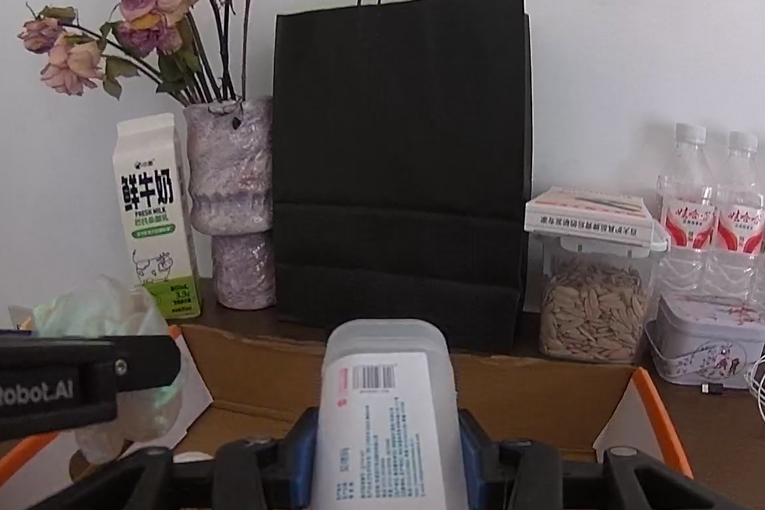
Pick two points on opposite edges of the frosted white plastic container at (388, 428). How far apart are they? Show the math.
Physical span ≈ 3.4 cm
Opposite edges: (316, 435), (461, 435)
Span in pixels = 461 - 316 = 145 px
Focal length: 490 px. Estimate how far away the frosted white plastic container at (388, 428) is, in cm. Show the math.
Depth = focal length × physical span / span in pixels = 490 × 3.4 / 145 = 11.5 cm
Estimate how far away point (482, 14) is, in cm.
35.0
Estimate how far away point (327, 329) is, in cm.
51.6
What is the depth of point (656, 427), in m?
0.225
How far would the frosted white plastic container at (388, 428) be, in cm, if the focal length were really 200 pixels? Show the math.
Depth = focal length × physical span / span in pixels = 200 × 3.4 / 145 = 4.7 cm
